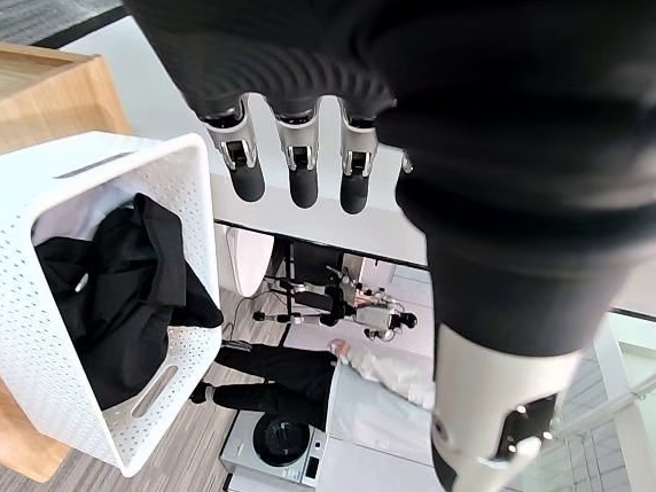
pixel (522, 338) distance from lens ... 2.5 in.
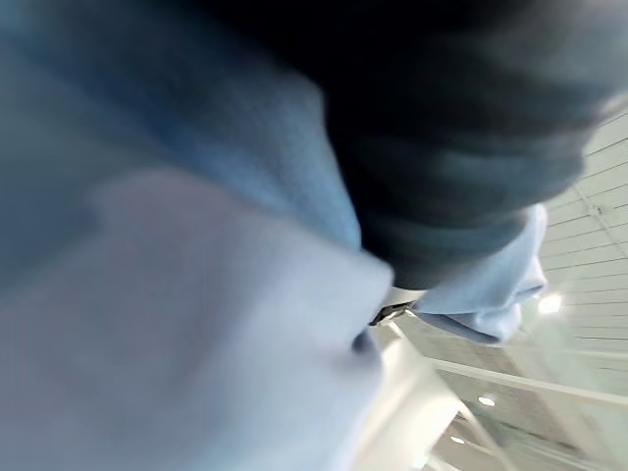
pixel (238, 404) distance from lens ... 2.3 in.
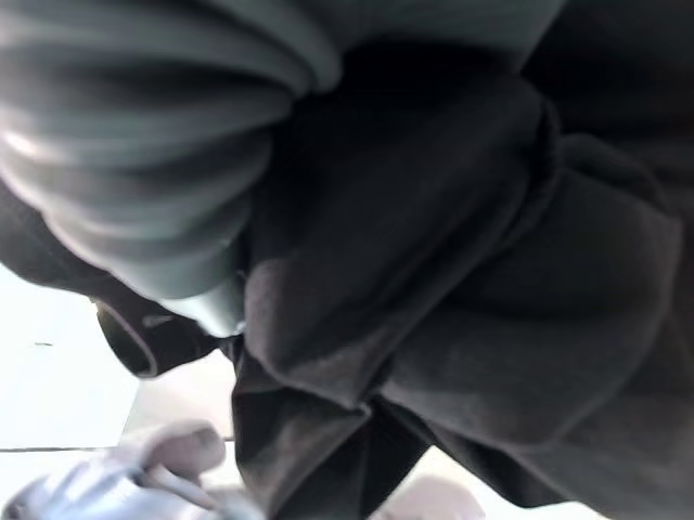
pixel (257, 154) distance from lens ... 2.7 in.
